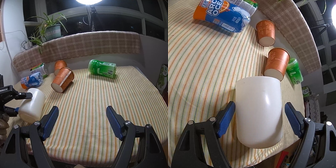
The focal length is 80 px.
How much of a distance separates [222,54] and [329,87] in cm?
226.2

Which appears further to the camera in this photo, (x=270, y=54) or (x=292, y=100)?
(x=292, y=100)

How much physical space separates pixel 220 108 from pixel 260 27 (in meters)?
0.263

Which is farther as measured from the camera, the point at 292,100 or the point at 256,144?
the point at 292,100

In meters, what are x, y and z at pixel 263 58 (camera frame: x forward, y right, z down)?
(0.244, 0.035, -0.078)

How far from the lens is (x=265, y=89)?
97 millimetres

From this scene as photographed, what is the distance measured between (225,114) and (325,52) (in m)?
1.847

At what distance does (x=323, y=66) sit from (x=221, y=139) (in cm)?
224.7

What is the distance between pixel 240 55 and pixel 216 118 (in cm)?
14.3

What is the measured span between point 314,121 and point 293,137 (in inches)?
39.01

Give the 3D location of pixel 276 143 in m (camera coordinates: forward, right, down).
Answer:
(0.087, 0.031, 0.081)

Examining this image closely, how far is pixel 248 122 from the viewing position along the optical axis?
9.2 cm

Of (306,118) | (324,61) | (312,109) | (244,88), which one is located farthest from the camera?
(324,61)

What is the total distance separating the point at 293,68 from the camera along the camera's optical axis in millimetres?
315

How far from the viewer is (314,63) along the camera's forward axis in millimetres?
426

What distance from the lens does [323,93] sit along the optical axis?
81.1 cm

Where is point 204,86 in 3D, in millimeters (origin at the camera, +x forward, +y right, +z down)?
(110, -72, 5)

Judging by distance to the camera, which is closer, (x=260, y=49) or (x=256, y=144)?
(x=256, y=144)

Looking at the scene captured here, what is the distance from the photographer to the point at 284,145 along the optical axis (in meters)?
0.204

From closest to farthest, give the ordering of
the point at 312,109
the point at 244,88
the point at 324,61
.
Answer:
the point at 244,88
the point at 312,109
the point at 324,61

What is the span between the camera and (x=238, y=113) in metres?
0.105

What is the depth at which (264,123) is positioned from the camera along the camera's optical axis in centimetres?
8.8

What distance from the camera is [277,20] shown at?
0.246m
